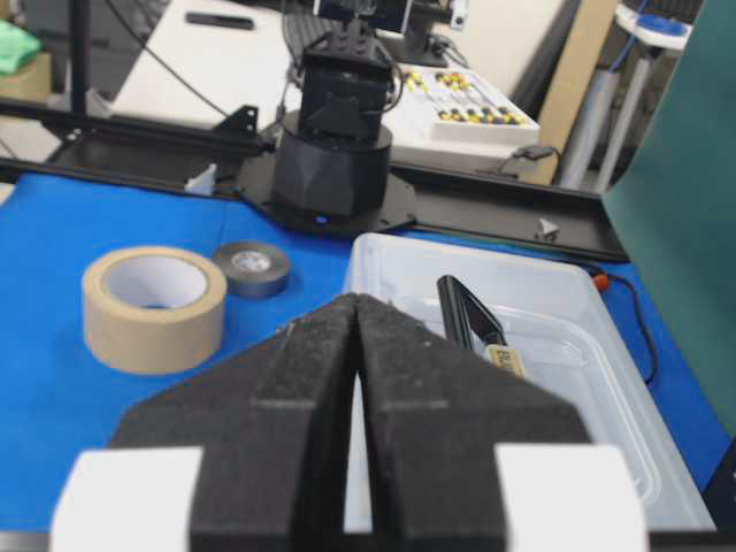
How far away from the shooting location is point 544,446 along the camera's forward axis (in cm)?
8.0

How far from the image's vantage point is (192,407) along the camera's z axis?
89mm

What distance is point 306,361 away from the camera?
0.109 meters

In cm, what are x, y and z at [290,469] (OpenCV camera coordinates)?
(-0.8, 2.0, 8.0)

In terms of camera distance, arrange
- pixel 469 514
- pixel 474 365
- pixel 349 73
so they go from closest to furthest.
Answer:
pixel 469 514 < pixel 474 365 < pixel 349 73

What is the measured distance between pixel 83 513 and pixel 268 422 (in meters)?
0.022

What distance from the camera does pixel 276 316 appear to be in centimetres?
64.2

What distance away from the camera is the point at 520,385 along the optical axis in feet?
0.320

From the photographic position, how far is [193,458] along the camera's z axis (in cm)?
7.9

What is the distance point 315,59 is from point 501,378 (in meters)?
0.614

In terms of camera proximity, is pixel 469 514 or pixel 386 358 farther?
pixel 386 358

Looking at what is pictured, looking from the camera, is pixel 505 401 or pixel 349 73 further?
pixel 349 73

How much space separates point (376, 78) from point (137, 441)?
2.103 feet

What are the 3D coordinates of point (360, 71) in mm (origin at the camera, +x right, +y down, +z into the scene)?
(-2, -196, 681)

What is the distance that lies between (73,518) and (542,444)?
5.1 cm

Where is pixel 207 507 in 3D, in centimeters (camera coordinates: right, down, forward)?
(-1.6, 2.3, 7.8)

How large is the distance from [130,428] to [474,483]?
0.126ft

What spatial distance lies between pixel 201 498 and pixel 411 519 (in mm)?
22

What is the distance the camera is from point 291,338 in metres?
0.120

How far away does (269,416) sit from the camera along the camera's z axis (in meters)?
0.088

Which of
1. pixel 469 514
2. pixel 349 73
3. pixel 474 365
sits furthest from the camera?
pixel 349 73

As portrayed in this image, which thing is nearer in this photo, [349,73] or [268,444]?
[268,444]

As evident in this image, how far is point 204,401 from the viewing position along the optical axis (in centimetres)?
9.2
